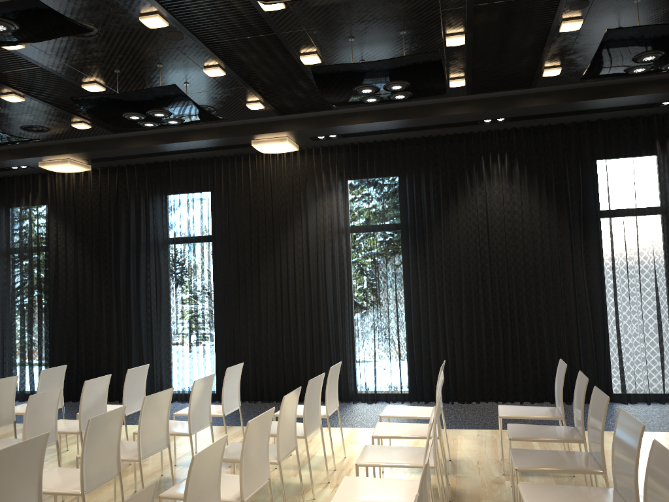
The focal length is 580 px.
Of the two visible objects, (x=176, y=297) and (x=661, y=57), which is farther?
(x=176, y=297)

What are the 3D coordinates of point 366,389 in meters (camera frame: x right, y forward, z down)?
(0.42, 7.54, 1.80)

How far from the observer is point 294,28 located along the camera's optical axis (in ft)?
15.5

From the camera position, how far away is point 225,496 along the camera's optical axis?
10.2 ft

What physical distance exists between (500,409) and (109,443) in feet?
10.1

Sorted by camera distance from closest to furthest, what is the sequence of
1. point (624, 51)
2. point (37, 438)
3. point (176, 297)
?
point (37, 438) < point (624, 51) < point (176, 297)

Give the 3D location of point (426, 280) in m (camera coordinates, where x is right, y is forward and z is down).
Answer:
(1.21, 7.61, 0.38)

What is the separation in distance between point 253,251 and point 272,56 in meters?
3.28

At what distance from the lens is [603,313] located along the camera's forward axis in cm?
697

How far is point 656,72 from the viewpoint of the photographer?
16.3 ft

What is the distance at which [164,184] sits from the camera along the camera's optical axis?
836 centimetres

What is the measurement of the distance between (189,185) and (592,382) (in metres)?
5.91

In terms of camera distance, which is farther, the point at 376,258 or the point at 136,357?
the point at 136,357

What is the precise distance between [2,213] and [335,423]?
6270 mm

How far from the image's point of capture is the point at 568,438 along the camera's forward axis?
3931 mm

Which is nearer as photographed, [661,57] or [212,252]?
[661,57]

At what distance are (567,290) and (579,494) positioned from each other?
464 cm

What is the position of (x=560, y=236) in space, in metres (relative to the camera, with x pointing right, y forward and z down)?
(2.83, 7.25, -0.18)

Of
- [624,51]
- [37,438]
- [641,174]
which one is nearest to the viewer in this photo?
[37,438]

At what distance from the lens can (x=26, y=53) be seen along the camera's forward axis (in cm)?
499

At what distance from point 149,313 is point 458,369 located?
14.3 feet

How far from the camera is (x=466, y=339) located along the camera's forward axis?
7.29 m

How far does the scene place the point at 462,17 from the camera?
4.66 m
